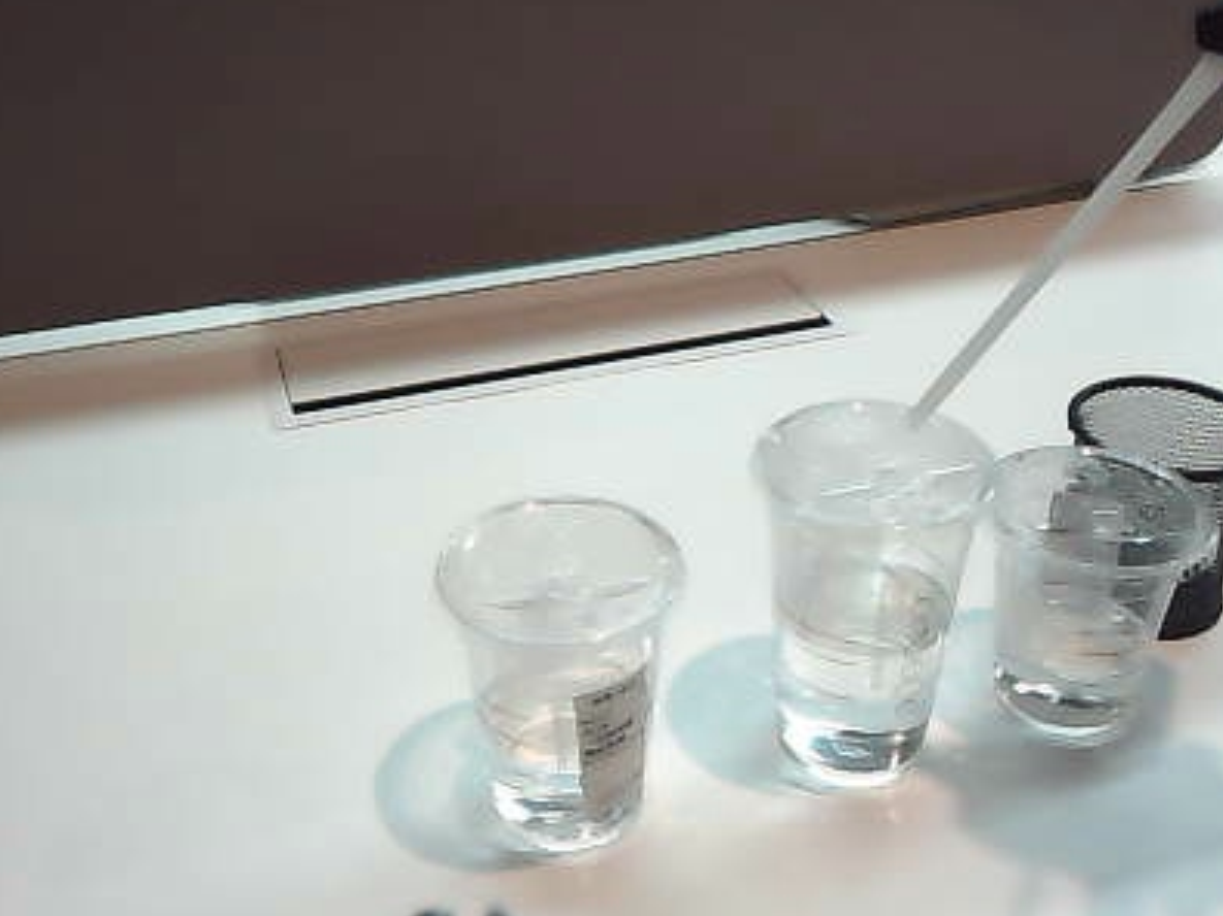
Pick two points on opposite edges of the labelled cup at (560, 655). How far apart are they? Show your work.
Actual size ≈ 14.3 cm
Edges: (560, 499), (560, 849)
Size in the image = 849 - 499 = 350 px
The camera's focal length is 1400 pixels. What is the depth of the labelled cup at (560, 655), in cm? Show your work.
Distance from the camera = focal length · actual size / size in the image = 1400 · 14.3 / 350 = 57.2 cm
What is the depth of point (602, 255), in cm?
108.9
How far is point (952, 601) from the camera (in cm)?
55.8
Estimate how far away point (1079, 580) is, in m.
0.574
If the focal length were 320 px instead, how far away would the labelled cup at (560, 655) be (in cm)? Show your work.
Distance from the camera = focal length · actual size / size in the image = 320 · 14.3 / 350 = 13.1 cm
